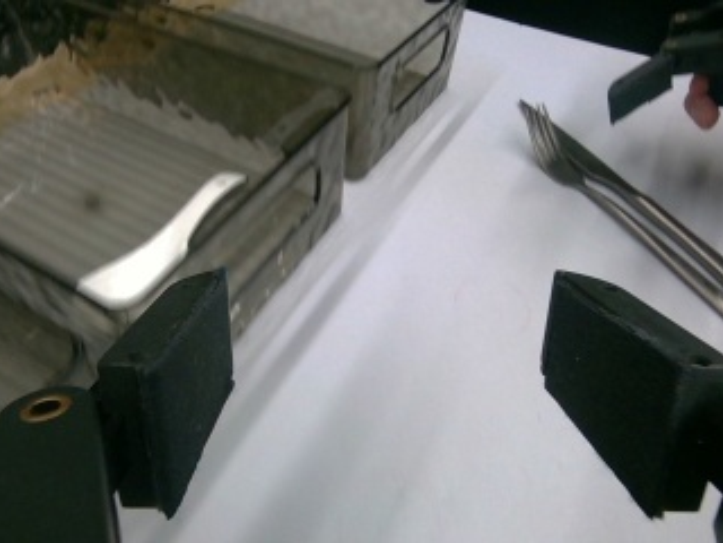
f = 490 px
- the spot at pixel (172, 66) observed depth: 30.2 cm
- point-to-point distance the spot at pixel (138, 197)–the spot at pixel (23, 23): 15.6 cm
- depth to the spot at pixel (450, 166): 33.2 cm
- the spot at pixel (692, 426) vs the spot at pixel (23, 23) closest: the spot at pixel (692, 426)
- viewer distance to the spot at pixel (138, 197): 28.8 cm
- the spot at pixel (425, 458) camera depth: 20.5 cm
